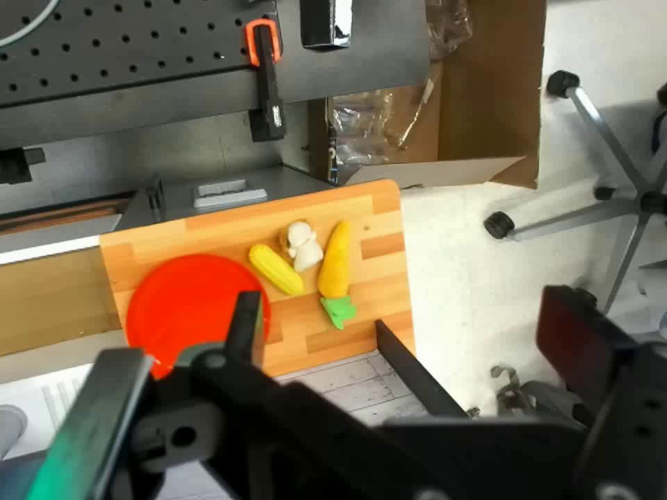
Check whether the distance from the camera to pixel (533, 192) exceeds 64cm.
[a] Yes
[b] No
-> a
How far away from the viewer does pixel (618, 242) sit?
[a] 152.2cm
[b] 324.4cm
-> a
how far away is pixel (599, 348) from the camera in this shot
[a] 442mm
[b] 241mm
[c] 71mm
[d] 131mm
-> d
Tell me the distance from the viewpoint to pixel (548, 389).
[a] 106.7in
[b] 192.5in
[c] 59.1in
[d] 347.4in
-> c
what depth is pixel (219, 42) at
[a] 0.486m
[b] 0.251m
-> a
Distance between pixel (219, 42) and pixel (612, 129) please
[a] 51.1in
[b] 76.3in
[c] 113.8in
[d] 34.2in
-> a
